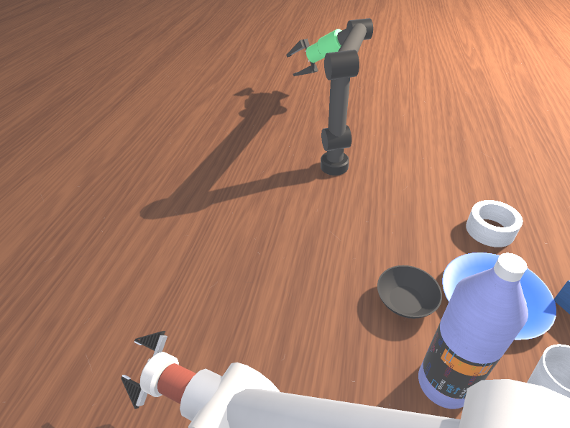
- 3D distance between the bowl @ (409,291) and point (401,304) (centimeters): 3.8
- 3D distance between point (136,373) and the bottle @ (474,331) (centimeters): 55.4
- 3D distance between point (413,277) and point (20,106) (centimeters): 150.9
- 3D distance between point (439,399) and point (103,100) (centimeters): 145.4
